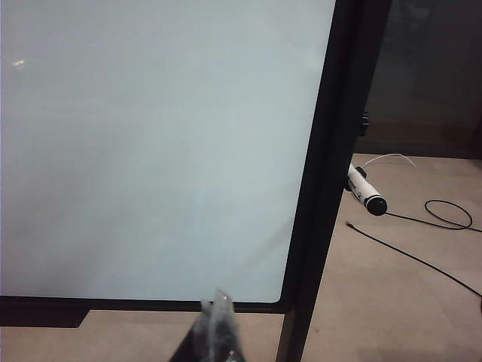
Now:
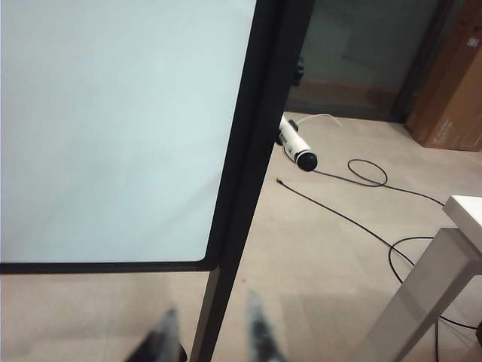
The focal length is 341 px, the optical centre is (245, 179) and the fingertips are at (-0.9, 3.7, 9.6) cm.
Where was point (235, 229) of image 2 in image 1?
[309, 271]
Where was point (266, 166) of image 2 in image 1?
[337, 210]
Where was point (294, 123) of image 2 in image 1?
[362, 170]
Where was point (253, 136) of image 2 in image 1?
[323, 183]
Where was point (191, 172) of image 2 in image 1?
[266, 218]
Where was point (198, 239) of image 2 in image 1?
[272, 281]
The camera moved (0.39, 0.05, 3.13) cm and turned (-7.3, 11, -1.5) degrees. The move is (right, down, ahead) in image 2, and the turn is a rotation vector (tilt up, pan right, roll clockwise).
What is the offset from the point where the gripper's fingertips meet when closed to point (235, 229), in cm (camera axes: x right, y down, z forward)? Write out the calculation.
Same point in image 1: (309, 271)
Lens distortion: small
Corrected for the turn = (309, 271) rotated by (7.3, -11, 1.5) degrees = (240, 225)
Disparity in x = 240 − 235 = 5 px, too small to triangulate
Depth by eye ≈ 33.7 cm
Right of the camera = (x − centre x) × depth ÷ focal length = (235 − 245) × 33.7 ÷ 341 = -1.0 cm
Down from the camera = (y − centre y) × depth ÷ focal length = (229 − 179) × 33.7 ÷ 341 = 4.9 cm
From the fingertips = (right, down, depth) − fingertips = (-1.0, 4.9, 33.7) − (-0.9, 3.7, 9.6) = (-0.1, 1.2, 24.1) cm
Between the fingers? no
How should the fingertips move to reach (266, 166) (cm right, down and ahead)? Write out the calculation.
Same point in image 1: (337, 210)
Lens distortion: small
Corrected for the turn = (337, 210) rotated by (7.3, -11, 1.5) degrees = (269, 168)
Disparity in x = 269 − 266 = 3 px, too small to triangulate
Depth by eye ≈ 29.6 cm
Right of the camera = (x − centre x) × depth ÷ focal length = (266 − 245) × 29.6 ÷ 341 = 1.8 cm
Down from the camera = (y − centre y) × depth ÷ focal length = (166 − 179) × 29.6 ÷ 341 = -1.1 cm
From the fingertips = (right, down, depth) − fingertips = (1.8, -1.1, 29.6) − (-0.9, 3.7, 9.6) = (2.7, -4.8, 20.0) cm
Between the fingers? no
